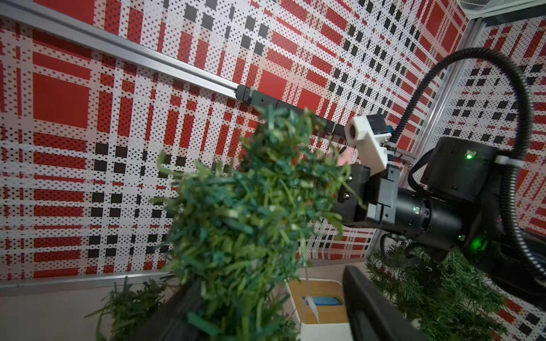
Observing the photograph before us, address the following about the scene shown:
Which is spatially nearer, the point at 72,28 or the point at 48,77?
the point at 72,28

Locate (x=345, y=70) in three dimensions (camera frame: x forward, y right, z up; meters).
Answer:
(0.536, 0.194, 0.258)

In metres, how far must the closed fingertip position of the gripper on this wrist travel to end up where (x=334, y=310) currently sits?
0.478

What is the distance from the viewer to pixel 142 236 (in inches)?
18.55

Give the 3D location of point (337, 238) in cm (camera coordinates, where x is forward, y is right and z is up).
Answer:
(79.5, 25.4, -27.2)

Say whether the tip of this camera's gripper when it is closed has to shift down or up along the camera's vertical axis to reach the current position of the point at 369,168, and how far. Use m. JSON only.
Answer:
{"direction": "up", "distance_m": 0.051}

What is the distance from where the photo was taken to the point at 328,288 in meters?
0.524

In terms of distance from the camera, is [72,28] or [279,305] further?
[72,28]

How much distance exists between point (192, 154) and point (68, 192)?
0.775 feet

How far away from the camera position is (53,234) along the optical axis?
390mm

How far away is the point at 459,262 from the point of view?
0.394 meters

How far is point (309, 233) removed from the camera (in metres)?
0.087

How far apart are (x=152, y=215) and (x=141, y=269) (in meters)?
0.149

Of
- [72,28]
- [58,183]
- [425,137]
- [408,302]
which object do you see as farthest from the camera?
[425,137]

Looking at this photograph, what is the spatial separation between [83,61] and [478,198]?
59.0 centimetres

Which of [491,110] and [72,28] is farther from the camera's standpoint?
[491,110]

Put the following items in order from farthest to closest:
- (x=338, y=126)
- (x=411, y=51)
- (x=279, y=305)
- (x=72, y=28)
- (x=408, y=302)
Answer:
(x=411, y=51)
(x=338, y=126)
(x=408, y=302)
(x=72, y=28)
(x=279, y=305)

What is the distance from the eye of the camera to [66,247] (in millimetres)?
407

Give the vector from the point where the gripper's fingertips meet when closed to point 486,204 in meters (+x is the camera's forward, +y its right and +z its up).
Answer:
(0.105, 0.221, 0.015)

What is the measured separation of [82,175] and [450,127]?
3.617 feet

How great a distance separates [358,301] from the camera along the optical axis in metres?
0.083

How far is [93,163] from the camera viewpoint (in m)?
0.378

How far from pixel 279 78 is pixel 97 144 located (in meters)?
0.400

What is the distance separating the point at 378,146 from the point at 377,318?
219 mm

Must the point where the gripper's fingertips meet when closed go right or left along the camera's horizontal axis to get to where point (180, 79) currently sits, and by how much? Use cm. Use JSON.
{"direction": "left", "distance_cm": 18.0}

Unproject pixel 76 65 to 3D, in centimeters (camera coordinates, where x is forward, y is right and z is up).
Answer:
(32.0, -33.3, 16.1)

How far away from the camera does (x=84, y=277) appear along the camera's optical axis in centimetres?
42.0
